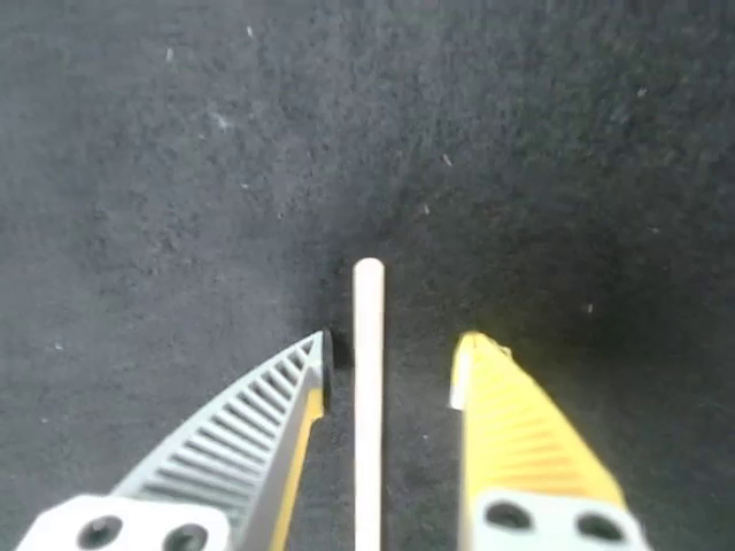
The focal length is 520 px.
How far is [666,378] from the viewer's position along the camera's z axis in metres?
0.132

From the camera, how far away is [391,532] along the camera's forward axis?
0.550 ft

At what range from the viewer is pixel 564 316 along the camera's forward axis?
12.9 cm

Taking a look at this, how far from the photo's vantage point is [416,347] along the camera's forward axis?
13.7cm

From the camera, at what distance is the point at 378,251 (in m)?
0.125

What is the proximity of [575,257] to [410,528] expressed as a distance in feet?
0.334

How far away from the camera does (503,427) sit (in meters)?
0.098

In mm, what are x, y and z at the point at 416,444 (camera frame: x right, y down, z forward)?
(18, 51, 152)

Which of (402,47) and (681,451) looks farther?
(681,451)

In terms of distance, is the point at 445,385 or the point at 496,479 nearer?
the point at 496,479

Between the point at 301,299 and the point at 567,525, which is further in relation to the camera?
the point at 301,299

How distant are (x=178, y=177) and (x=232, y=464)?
6.6 centimetres

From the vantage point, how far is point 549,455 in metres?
0.091

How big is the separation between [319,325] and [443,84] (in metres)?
0.065

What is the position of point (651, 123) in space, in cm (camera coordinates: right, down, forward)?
(6.2, -3.0, 10.9)

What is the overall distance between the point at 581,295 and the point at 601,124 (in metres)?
0.040

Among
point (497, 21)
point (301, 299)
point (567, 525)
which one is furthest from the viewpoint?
point (301, 299)

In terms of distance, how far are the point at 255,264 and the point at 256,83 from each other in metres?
0.042

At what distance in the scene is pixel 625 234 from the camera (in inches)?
4.70

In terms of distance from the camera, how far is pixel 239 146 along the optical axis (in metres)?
0.116

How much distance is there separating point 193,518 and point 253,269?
6.6 cm

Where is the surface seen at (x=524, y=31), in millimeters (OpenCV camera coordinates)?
(33, -47, 103)

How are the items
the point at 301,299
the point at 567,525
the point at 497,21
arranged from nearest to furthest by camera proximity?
the point at 567,525
the point at 497,21
the point at 301,299
